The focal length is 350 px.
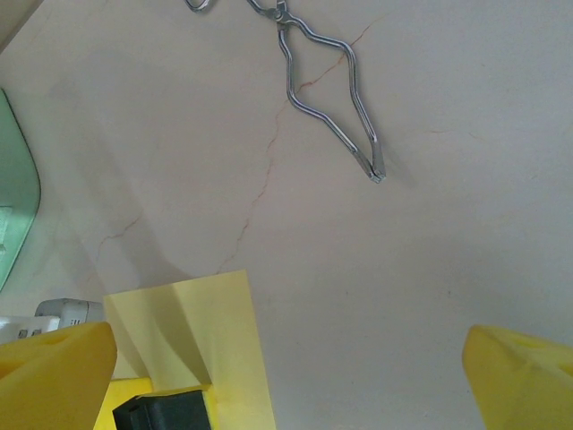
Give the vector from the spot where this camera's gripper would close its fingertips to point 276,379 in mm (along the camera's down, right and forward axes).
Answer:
(71, -7, 130)

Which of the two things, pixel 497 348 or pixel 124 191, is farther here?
pixel 124 191

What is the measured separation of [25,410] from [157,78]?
10.71 inches

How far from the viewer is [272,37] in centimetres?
21.9

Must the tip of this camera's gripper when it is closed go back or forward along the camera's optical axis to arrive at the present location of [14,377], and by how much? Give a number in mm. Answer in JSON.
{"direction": "back", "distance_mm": 29}

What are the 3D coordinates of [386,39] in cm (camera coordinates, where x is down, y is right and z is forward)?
(-8.9, 5.2, 17.8)

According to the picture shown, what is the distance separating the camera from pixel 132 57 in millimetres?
305

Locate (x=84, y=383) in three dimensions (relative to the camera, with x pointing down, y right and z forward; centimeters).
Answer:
(4.0, -4.7, 8.2)

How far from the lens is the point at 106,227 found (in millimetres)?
337

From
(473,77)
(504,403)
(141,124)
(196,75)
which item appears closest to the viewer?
(504,403)

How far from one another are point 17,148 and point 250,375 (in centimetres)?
40.2

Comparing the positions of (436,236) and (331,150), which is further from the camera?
(331,150)

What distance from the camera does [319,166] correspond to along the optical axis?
0.664 feet

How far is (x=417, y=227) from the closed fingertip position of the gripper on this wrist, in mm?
104

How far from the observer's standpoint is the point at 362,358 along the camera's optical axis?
0.190 meters

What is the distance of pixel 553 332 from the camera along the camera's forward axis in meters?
0.142

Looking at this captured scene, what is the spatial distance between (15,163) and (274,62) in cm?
36.6

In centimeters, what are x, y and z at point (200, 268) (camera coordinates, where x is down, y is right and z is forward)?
(4.0, -6.3, 26.2)

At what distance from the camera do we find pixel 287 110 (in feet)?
0.702

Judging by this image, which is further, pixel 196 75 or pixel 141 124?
pixel 141 124

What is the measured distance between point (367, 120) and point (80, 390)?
6.41 inches

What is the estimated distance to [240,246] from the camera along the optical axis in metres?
0.239

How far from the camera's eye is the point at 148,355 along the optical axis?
0.993ft

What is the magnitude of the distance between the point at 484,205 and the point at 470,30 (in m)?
0.079

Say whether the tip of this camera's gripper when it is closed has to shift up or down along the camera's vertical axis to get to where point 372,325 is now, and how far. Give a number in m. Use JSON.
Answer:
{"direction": "down", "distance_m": 0.025}

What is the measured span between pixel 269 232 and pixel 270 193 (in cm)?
2.5

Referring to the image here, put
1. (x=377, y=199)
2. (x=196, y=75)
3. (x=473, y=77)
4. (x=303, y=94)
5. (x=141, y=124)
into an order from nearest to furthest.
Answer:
(x=473, y=77) → (x=377, y=199) → (x=303, y=94) → (x=196, y=75) → (x=141, y=124)
